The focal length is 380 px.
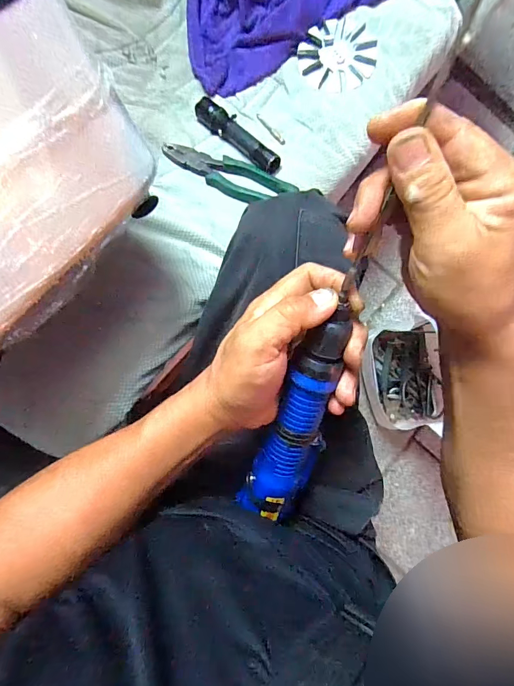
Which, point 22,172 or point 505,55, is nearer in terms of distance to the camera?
point 22,172

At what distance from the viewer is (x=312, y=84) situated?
0.54m

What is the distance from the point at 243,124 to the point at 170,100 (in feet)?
0.39

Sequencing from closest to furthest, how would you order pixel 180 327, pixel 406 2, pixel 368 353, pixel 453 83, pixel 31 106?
1. pixel 31 106
2. pixel 180 327
3. pixel 406 2
4. pixel 368 353
5. pixel 453 83

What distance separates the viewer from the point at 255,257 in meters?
0.36

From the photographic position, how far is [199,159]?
0.53m

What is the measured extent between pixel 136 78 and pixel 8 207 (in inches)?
17.05

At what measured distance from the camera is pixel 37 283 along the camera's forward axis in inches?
11.02

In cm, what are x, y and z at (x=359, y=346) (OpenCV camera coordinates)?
(7.6, 0.3, 28.1)

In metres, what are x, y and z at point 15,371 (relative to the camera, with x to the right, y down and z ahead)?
(-0.270, 0.031, 0.427)

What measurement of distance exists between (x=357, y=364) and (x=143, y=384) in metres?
0.26

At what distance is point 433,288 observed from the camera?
0.22m

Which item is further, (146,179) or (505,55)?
(505,55)

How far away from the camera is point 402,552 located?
0.85m

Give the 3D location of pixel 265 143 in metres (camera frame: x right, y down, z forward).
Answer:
(0.012, -0.281, 0.537)

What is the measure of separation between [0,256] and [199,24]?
52.4cm

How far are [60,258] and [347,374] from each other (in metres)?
0.23

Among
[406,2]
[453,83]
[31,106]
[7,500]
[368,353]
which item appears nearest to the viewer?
[31,106]

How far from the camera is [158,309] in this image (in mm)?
456

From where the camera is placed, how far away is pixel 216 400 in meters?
0.28

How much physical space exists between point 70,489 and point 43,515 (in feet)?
0.07

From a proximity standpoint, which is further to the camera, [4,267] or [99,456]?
[99,456]

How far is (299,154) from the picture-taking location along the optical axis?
0.53m
